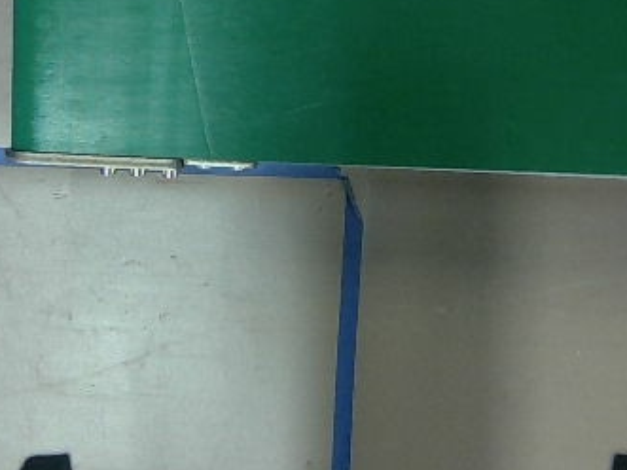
In this image, the depth of the surface at x=495, y=260 is roughly 48 centimeters.
In this image, the depth of the surface at x=285, y=285 is roughly 48 centimeters.
In this image, the depth of the surface at x=199, y=148 is roughly 40 centimeters.
In this image, the depth of the surface at x=391, y=448 is roughly 49 centimeters.
In this image, the depth of the surface at x=421, y=18 is roughly 39 centimeters.
